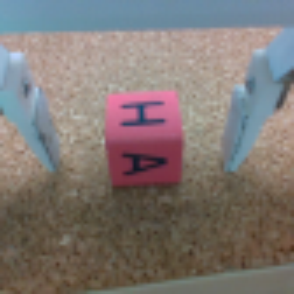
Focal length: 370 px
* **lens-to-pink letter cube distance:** 16.8 centimeters
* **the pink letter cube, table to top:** 3.8 centimeters
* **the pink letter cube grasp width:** 3.2 centimeters
